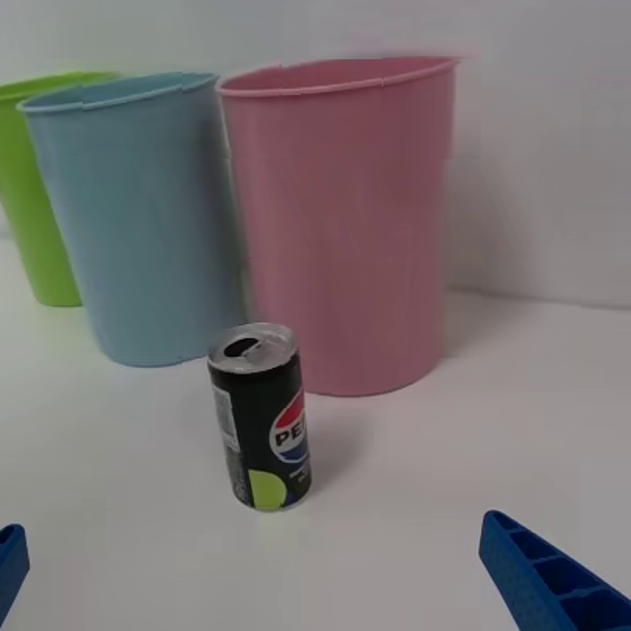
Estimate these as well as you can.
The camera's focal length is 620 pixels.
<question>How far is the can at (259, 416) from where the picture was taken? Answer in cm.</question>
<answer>33.7 cm.</answer>
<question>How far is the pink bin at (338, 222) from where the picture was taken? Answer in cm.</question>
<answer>39.5 cm.</answer>
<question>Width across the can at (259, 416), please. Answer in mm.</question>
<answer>50 mm.</answer>
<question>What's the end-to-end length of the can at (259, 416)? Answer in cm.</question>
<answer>11.4 cm.</answer>
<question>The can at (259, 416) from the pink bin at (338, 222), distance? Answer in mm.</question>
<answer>143 mm.</answer>
